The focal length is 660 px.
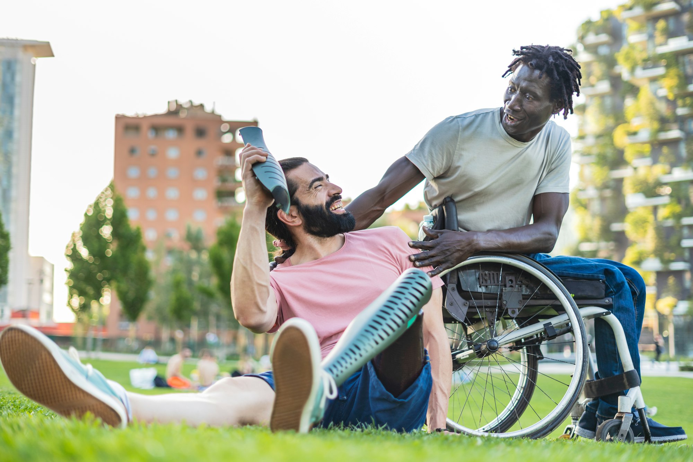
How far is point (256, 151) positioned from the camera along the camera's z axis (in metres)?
2.87

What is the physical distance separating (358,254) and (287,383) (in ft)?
3.99

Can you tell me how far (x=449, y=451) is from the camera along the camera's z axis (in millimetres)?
1847

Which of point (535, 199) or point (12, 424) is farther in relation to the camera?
point (535, 199)

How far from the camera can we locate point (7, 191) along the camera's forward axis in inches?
1538

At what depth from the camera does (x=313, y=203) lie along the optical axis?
3266mm

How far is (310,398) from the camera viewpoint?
2.01m

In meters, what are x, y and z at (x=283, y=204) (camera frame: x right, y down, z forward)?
(-0.27, -0.11, 2.81)

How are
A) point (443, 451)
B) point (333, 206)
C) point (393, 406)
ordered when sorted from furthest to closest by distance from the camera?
point (333, 206) → point (393, 406) → point (443, 451)

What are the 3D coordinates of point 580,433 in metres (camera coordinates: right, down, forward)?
(1.29, 1.12, 3.67)

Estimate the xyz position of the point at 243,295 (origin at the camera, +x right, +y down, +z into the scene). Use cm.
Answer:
(-42, 26, 273)

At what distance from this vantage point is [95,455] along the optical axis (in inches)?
55.1

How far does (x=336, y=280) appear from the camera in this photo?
3057mm

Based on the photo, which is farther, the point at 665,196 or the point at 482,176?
the point at 665,196

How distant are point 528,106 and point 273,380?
2.07 metres

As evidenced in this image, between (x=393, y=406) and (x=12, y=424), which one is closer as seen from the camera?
(x=12, y=424)

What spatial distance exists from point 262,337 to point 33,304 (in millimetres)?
15353

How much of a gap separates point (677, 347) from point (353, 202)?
38.0 m

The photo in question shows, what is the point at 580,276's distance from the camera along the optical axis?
11.9 feet

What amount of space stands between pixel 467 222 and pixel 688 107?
41961 millimetres

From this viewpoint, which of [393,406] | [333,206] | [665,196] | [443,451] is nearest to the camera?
[443,451]

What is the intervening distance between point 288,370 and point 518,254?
6.23 feet

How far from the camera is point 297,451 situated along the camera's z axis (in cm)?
151
